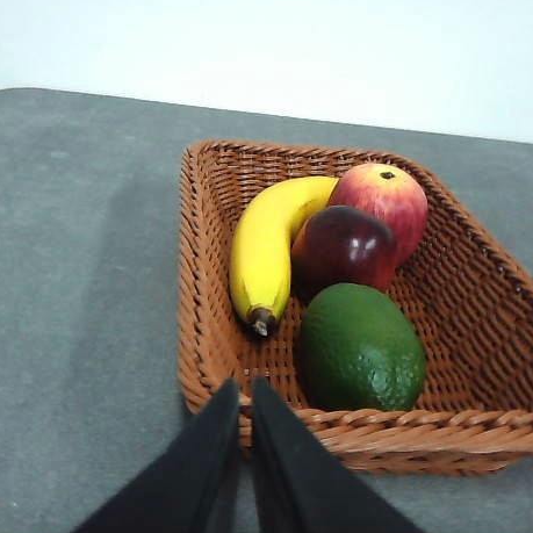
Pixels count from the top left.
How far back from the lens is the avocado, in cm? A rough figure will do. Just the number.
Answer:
24
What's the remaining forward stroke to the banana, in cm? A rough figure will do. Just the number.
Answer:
19
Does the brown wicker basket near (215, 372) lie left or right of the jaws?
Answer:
left
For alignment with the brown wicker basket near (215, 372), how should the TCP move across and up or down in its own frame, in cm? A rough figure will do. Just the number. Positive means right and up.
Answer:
-1, -4
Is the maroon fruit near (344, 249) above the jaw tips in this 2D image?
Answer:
Yes.
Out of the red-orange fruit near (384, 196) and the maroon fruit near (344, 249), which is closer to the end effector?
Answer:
maroon fruit
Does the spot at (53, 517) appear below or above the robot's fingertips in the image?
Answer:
Below.
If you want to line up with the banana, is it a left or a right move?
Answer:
right
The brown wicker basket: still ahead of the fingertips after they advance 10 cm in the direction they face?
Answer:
No.
